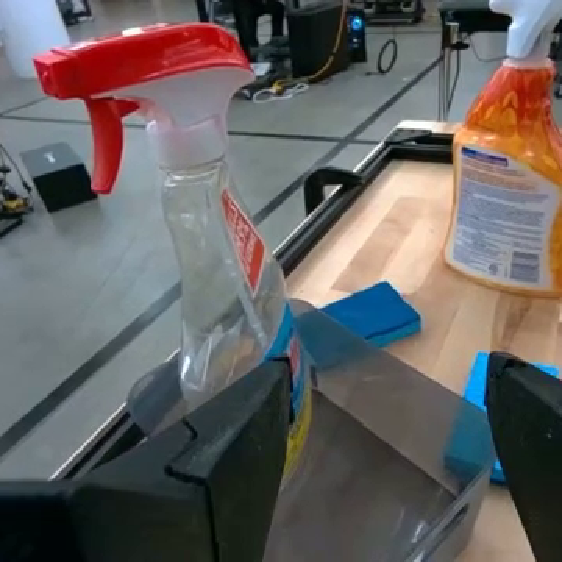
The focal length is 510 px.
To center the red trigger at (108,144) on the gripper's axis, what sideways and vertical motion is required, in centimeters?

10.7 cm to the left; 4.0 cm up

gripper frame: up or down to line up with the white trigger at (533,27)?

up

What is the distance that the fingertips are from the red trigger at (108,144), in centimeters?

approx. 16.2 cm

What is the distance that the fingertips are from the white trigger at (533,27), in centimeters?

approx. 36.2 cm

